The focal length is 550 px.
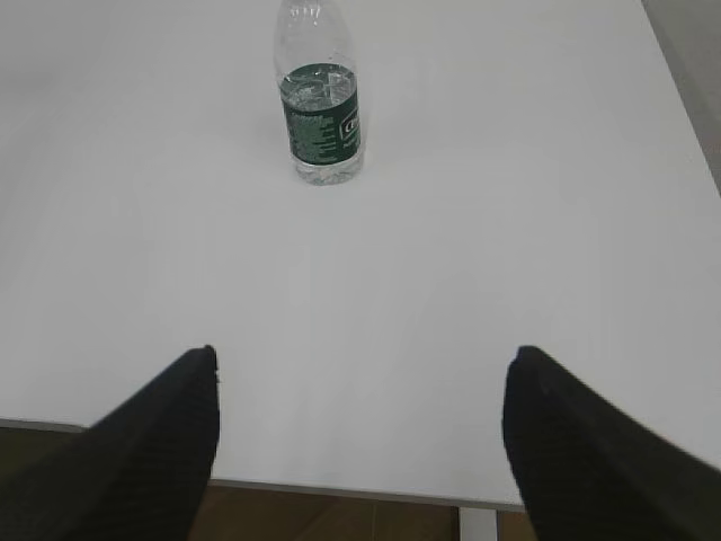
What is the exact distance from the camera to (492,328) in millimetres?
366

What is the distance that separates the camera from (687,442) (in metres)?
0.317

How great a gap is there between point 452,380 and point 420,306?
0.188 ft

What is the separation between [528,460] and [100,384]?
1.051ft

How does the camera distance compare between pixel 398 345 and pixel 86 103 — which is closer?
pixel 398 345

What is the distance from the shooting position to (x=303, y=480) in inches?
12.26

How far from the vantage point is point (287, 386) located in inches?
13.67

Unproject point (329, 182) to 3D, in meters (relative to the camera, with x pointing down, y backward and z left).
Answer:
(-0.056, -0.457, 0.028)

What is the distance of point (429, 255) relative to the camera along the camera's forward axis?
1.332 ft

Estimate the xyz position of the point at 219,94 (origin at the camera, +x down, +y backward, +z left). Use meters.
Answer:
(-0.150, -0.534, 0.138)

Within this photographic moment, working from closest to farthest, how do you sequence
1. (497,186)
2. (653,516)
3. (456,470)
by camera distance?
(653,516)
(456,470)
(497,186)

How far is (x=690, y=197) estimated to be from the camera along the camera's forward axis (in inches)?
16.79

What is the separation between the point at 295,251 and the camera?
0.413 m

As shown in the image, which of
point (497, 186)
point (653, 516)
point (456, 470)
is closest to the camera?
point (653, 516)

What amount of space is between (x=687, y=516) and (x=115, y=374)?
35.4 cm

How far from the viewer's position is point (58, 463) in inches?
2.88

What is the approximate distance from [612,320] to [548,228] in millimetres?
84

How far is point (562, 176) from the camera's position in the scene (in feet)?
1.469

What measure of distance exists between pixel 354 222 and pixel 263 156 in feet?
0.373

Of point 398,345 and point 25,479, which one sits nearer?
point 25,479

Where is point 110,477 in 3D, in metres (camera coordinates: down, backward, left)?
(0.029, -0.071, 0.032)

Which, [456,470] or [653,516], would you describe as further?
[456,470]

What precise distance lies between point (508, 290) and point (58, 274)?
32.5 centimetres
